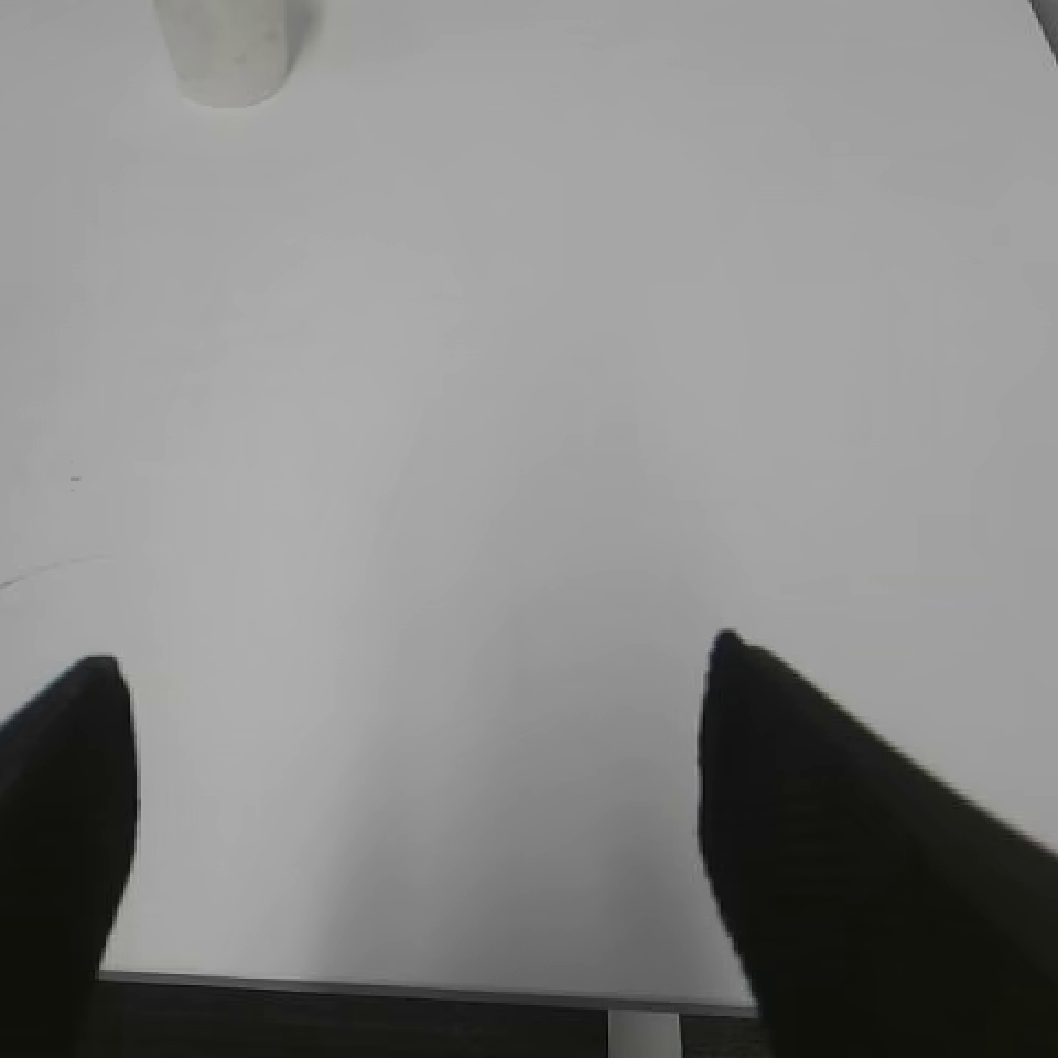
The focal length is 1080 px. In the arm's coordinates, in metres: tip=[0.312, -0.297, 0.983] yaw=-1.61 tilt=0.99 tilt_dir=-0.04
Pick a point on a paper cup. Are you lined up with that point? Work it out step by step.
Paper cup: at (228, 49)
Where the gripper would land if it went straight down: (405, 996)
Error right in the picture ~ -0.078 m
Error up in the picture ~ 0.388 m
Picture right, in the arm's axes = (cos(yaw), sin(yaw)) = (cos(-1.61), sin(-1.61)) = (-0.039, -0.999)
Picture up, in the arm's axes = (-sin(yaw), cos(yaw)) = (0.999, -0.039)
Move = error right * picture right + error up * picture up = -0.078 * (-0.039, -0.999) + 0.388 * (0.999, -0.039) = (0.391, 0.063) m
Target = tip + move = (0.312, -0.297) + (0.391, 0.063) = (0.703, -0.234) m
Distance to move = sqrt(0.391**2 + 0.063**2) = 0.396 m
Lined up (within 0.02 m)? 0.396 >= 0.02, so no
